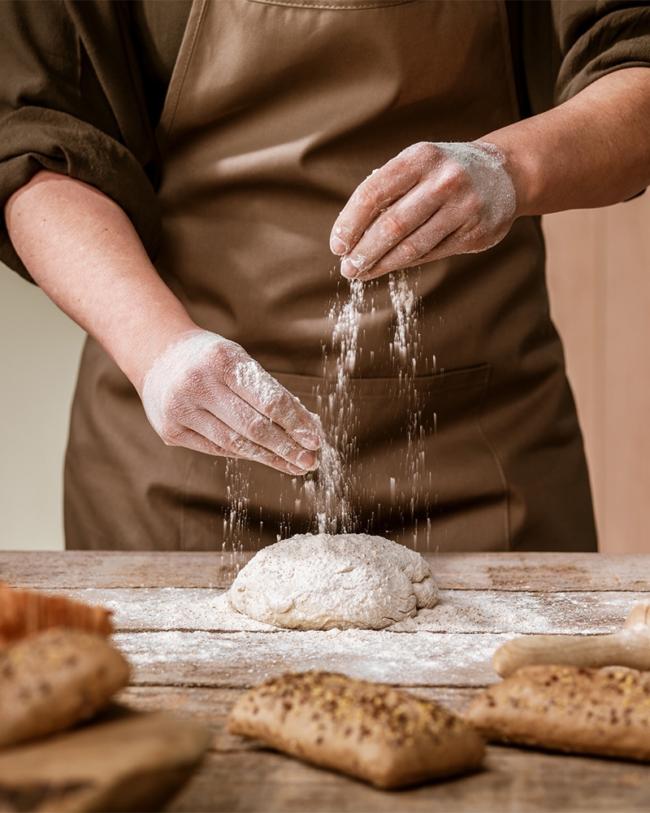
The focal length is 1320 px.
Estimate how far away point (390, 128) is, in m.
1.297
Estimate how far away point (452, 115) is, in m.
1.320
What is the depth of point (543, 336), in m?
1.417
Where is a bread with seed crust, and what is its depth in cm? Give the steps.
Position in the image: (357, 728)
Edge pixels: (236, 703), (482, 754)
Apparent size = √((482 − 236)² + (754 − 703)²) = 251 px
Real size ≈ 15.0 cm
Distance from the camera = focal length × real size ÷ apparent size = 1320 × 15.0 ÷ 251 = 78.9 cm
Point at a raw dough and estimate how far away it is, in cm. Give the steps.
Position in the image: (334, 582)
Edge pixels: (231, 587), (433, 580)
Apparent size = √((433 − 231)² + (587 − 580)²) = 202 px
Real size ≈ 16.5 cm
Distance from the camera = focal length × real size ÷ apparent size = 1320 × 16.5 ÷ 202 = 107.8 cm
